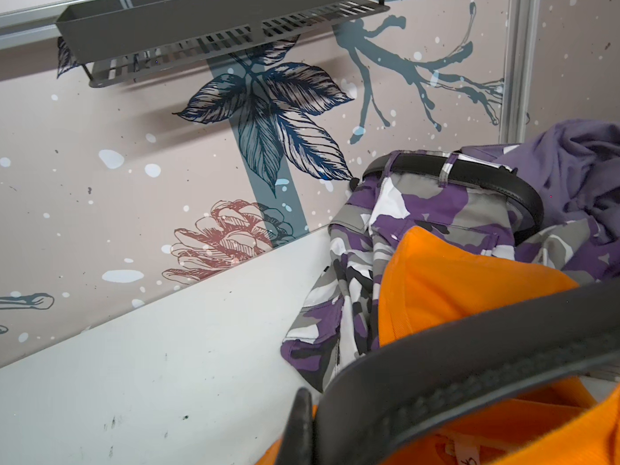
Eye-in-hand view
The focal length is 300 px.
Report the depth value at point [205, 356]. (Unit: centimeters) Point [205, 356] sits about 42.3 centimeters away.
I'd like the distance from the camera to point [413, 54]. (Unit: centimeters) Close to 61.4 centimeters.
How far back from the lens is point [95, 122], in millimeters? It's roughly 476 millimeters from the lens.
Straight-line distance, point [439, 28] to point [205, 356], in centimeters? About 71.9 centimeters, straight-line.
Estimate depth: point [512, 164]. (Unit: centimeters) That's 46.4 centimeters.
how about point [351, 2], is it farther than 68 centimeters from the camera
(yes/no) no
